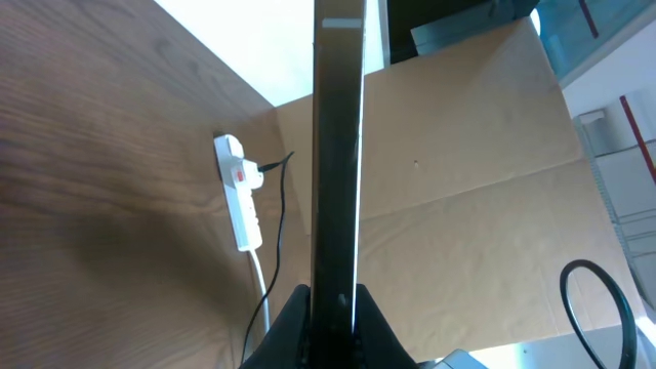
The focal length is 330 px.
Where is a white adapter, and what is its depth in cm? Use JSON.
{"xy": [242, 177], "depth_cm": 55.7}
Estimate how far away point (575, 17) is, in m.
2.71
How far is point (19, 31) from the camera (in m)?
0.29
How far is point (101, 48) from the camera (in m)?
0.38
